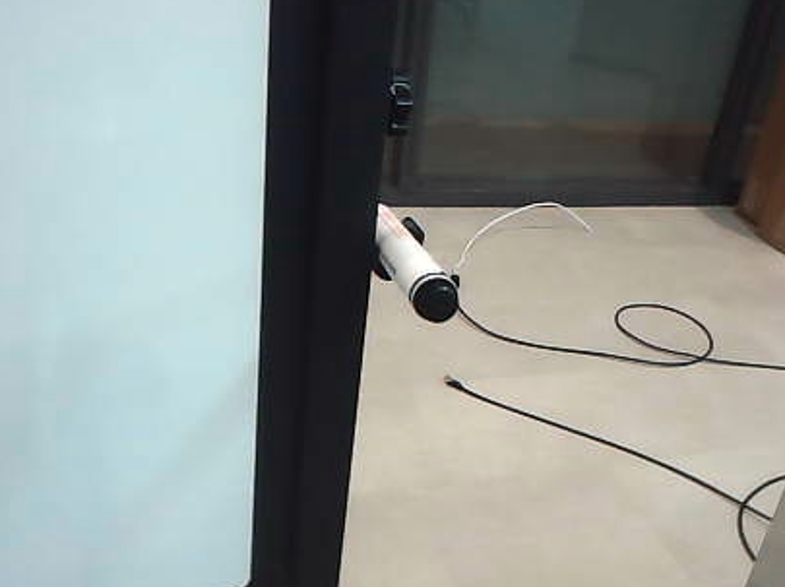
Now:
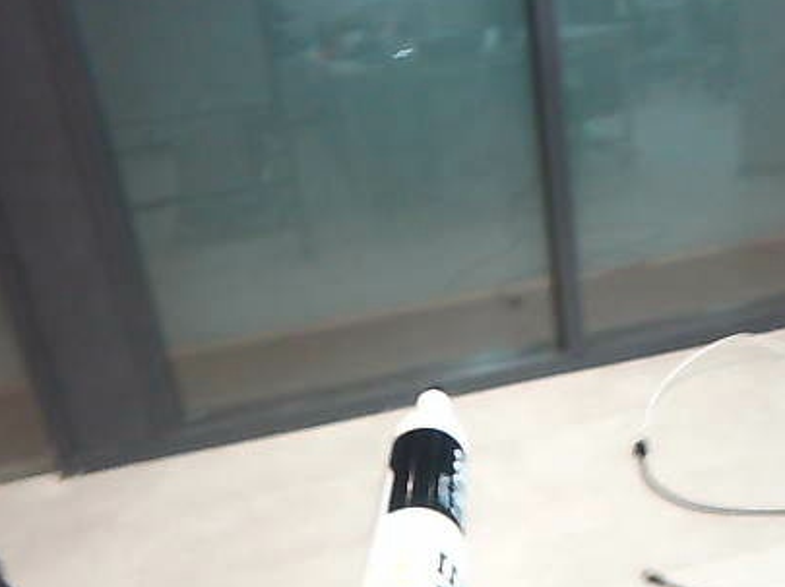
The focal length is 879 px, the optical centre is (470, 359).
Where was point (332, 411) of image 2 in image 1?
hidden
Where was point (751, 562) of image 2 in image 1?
[532, 383]
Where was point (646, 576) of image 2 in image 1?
[446, 380]
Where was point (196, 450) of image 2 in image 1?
hidden
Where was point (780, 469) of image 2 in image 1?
[565, 318]
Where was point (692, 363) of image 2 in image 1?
[506, 221]
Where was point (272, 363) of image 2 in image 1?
hidden
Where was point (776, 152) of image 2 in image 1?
[615, 43]
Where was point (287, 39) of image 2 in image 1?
out of view
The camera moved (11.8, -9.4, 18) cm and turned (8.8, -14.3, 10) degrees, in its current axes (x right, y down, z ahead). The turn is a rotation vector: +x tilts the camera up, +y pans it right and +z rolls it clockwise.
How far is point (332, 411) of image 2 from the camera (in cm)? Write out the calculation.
In image 1: hidden, so can't triangulate
Depth: about 220.1 cm
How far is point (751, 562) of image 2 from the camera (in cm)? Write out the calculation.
In image 1: (532, 383)
Lens distortion: small
Corrected for the turn = (532, 383) rotated by (-8.8, 14.3, -10) degrees = (779, 492)
Parallax in y = 492 - 562 = -70 px
Pixels from centre = 492 - 359 = 133 px
Depth = (focal length * move down - pixels from centre * move ahead) / parallax = (879 * (-9.4) - 133 * 18) / (-70) = (-8262.6 - 2394) / (-70) = -10656.6 / (-70) = 152.2 cm
